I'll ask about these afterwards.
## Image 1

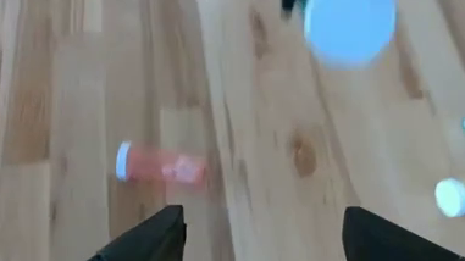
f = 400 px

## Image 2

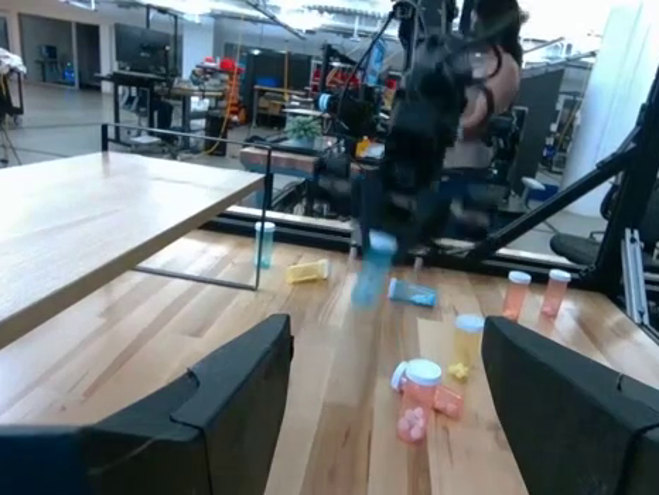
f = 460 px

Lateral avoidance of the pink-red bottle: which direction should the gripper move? left
